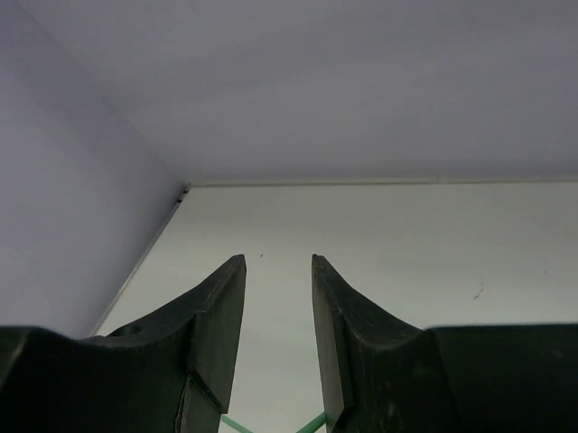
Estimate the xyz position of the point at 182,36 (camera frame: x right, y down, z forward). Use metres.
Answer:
(-0.166, -0.281, 0.543)

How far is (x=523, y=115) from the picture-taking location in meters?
0.448

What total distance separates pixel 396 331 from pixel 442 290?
0.431 metres

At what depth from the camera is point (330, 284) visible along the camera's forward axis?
0.352ft

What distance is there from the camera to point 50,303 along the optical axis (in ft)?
2.240

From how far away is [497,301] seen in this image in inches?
16.64

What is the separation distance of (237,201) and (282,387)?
0.407 m

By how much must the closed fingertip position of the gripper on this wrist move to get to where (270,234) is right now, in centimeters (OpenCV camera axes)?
(-3.2, 1.0, 50.8)

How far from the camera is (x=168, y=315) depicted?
0.282ft

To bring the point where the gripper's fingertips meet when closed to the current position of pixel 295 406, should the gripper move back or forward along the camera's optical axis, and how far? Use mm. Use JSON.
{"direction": "forward", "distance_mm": 297}

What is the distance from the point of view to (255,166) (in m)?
0.740

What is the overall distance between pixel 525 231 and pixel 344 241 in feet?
0.815

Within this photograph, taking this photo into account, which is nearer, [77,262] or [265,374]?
[265,374]

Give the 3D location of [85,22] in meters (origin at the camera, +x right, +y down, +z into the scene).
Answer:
(-0.346, -0.332, 0.594)

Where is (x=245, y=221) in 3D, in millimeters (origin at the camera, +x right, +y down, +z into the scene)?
(-91, 5, 712)

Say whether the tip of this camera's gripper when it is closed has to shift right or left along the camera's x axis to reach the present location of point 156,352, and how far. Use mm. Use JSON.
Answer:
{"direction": "left", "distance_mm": 17}

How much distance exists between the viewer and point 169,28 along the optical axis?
0.540 metres

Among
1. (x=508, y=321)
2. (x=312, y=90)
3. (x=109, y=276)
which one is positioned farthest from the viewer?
(x=109, y=276)

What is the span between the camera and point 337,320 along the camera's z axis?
0.082 meters

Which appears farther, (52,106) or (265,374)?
(52,106)

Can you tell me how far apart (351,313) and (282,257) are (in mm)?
529

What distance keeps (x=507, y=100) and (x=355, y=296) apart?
45.7cm

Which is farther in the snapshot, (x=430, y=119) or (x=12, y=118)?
(x=12, y=118)

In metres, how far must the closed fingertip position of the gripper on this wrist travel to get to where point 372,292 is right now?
0.379

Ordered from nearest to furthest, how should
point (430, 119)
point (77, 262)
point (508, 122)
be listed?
1. point (508, 122)
2. point (430, 119)
3. point (77, 262)

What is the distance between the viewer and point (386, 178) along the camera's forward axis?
2.052ft

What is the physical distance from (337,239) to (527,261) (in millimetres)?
264
